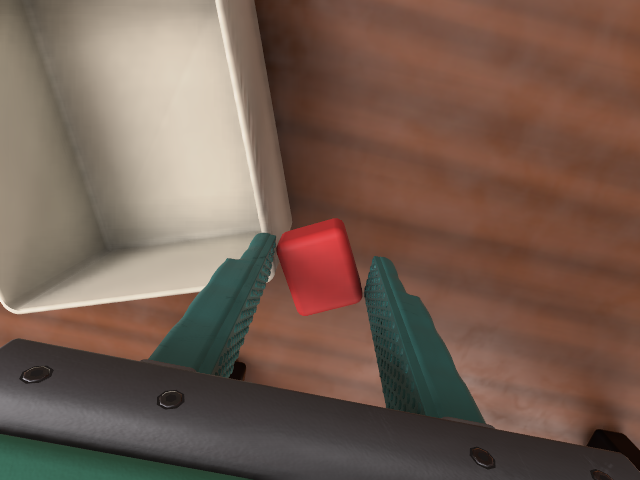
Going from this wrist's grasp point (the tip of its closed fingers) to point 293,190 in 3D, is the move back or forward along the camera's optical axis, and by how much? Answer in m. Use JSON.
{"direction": "forward", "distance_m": 0.124}

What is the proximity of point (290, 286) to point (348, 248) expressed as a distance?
0.037 m

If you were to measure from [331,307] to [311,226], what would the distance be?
0.046 meters

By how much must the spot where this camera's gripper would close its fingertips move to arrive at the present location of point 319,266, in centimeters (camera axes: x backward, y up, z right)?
(1.5, 0.0, -0.1)

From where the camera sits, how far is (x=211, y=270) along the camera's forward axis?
25.6 cm

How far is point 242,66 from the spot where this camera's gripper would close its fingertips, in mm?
120

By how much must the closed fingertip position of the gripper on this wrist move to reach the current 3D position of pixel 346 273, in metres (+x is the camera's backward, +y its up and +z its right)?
(0.014, -0.004, 0.013)

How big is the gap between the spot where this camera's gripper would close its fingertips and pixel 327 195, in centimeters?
13.6

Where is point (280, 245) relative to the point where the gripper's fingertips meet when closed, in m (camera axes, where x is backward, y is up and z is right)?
(0.015, 0.011, -0.021)

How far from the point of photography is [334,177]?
32.8 centimetres

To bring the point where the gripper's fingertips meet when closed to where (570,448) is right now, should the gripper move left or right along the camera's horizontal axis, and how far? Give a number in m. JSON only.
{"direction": "right", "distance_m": 0.051}

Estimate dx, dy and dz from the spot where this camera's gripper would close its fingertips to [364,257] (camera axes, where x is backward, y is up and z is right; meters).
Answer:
(-0.143, -0.003, 0.042)

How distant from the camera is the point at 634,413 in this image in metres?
0.400

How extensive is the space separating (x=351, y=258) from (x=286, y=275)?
0.036 m

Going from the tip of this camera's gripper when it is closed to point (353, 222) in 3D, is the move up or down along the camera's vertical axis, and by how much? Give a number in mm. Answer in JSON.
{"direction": "up", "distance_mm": 30}

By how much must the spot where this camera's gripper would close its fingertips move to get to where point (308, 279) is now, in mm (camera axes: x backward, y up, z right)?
(12, -7, -7)

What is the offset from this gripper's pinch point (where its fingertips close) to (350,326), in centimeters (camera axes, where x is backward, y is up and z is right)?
(-16.6, -7.3, 3.0)

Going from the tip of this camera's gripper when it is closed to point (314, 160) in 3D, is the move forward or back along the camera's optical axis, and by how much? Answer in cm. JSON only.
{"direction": "forward", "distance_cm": 11.6}

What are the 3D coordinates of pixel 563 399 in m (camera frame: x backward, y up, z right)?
(-0.396, -0.171, 0.261)

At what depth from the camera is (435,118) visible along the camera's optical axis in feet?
1.020
